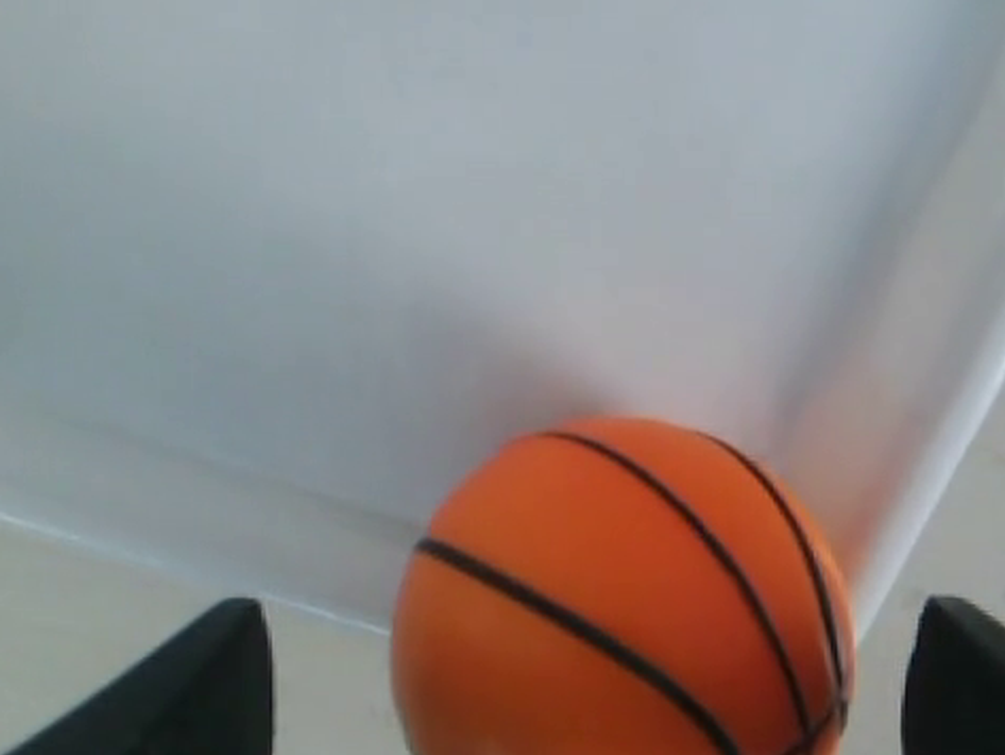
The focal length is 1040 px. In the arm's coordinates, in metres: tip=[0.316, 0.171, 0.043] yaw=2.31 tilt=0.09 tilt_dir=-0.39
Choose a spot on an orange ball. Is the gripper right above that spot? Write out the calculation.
Orange ball: at (623, 647)
Spot straight below the gripper: (593, 674)
Offset right in the picture ≈ 0.003 m
Offset up in the picture ≈ 0.008 m
Picture right, in the arm's axes = (cos(yaw), sin(yaw)) = (cos(2.31), sin(2.31)) = (-0.674, 0.739)
Picture up, in the arm's axes = (-sin(yaw), cos(yaw)) = (-0.739, -0.674)
Move = offset right × picture right + offset up × picture up = 0.003 × (-0.674, 0.739) + 0.008 × (-0.739, -0.674) = (-0.008, -0.003) m
Target = tip + move = (0.316, 0.171) + (-0.008, -0.003) = (0.308, 0.168) m
Length of the move = √((-0.008)² + (-0.003)²) = 0.009 m
Lined up (within 0.02 m)? 0.009 < 0.02, so yes
